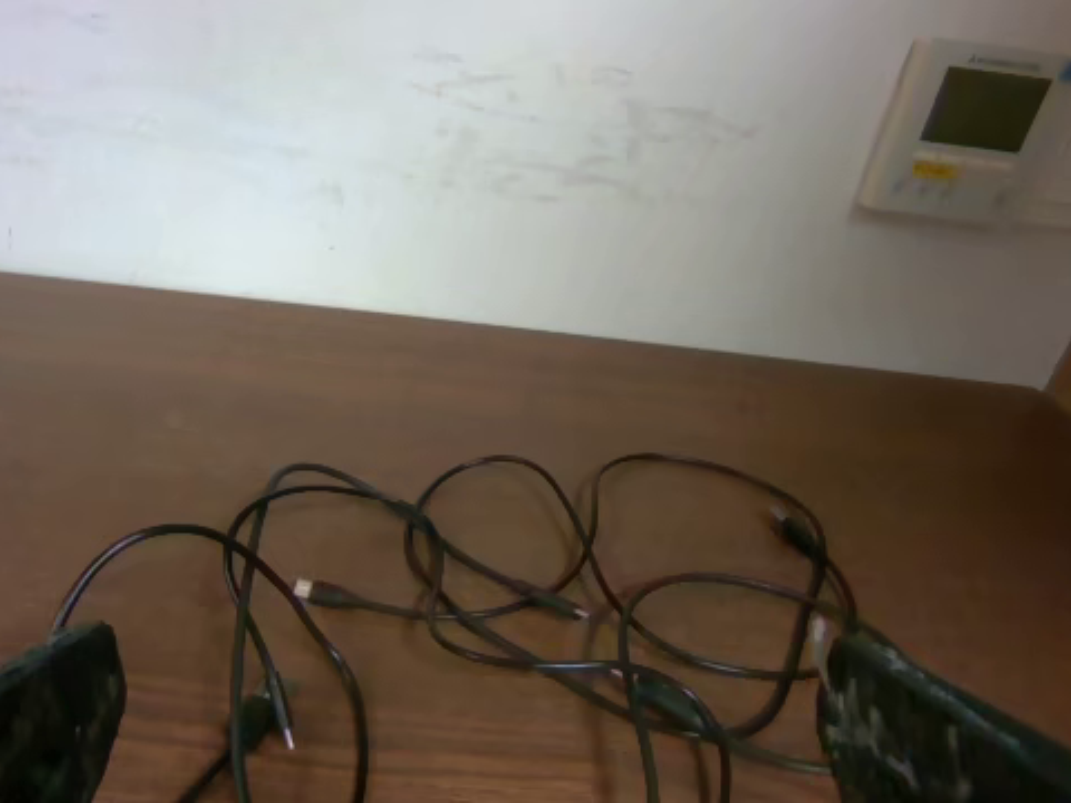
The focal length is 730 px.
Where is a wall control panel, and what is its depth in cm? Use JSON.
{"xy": [994, 130], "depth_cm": 54.3}
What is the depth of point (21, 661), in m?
0.077
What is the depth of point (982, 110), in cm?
53.6
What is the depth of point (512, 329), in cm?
63.2
